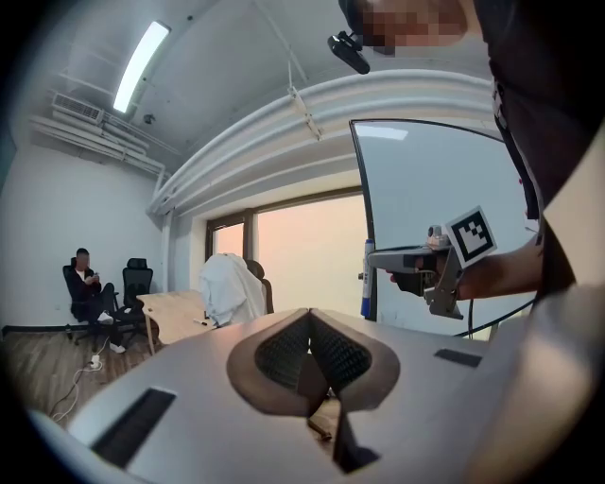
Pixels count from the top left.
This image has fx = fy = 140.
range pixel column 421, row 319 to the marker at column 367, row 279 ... 14 inches.
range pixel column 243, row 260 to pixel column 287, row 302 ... 30 inches.
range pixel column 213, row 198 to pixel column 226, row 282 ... 55 inches.
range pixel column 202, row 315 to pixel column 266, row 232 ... 41 inches.
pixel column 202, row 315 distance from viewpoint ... 34 inches.
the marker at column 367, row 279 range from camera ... 9 inches.
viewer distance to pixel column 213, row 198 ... 62 inches.
